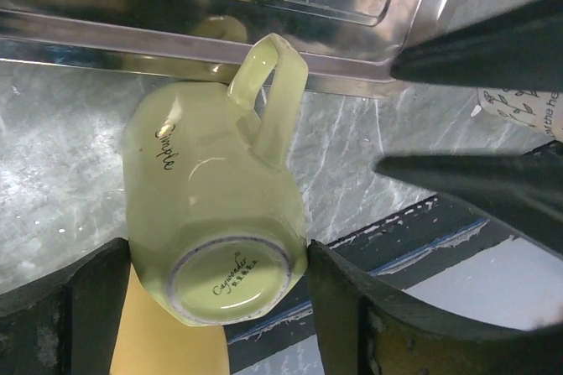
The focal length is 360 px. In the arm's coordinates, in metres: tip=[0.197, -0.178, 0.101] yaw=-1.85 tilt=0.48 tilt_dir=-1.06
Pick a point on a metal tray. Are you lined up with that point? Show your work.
Metal tray: at (174, 38)
Where the gripper would land: (219, 246)
Error right in the image ≈ 0.005 m, after correcting for the viewing angle (in raw pixels, the point is left of the landing spot)
Error up in the image ≈ 0.068 m
Image right, in the arm's axes = (cos(yaw), sin(yaw)) = (cos(-1.85), sin(-1.85)) = (-0.276, -0.961)
Image up, in the arm's axes = (-sin(yaw), cos(yaw)) = (0.961, -0.276)
Move = error right × image right + error up × image up = 0.005 × (-0.276, -0.961) + 0.068 × (0.961, -0.276) = (0.064, -0.024) m
Goal = tip + move = (0.197, -0.178) + (0.064, -0.024) = (0.261, -0.202) m
Distance to move = √(0.064² + (-0.024)²) = 0.068 m
Lined up (within 0.02 m)? 0.068 ≥ 0.02, so no
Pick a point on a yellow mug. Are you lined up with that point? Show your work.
Yellow mug: at (169, 361)
Where the gripper would land: (219, 246)
Error right in the image ≈ -0.025 m
Error up in the image ≈ -0.083 m
Image right, in the arm's axes = (cos(yaw), sin(yaw)) = (cos(-1.85), sin(-1.85)) = (-0.276, -0.961)
Image up, in the arm's axes = (-sin(yaw), cos(yaw)) = (0.961, -0.276)
Move = error right × image right + error up × image up = -0.025 × (-0.276, -0.961) + (-0.083) × (0.961, -0.276) = (-0.073, 0.047) m
Goal = tip + move = (0.197, -0.178) + (-0.073, 0.047) = (0.124, -0.131) m
Distance to move = √((-0.073)² + 0.047²) = 0.087 m
Lined up (within 0.02 m)? 0.087 ≥ 0.02, so no
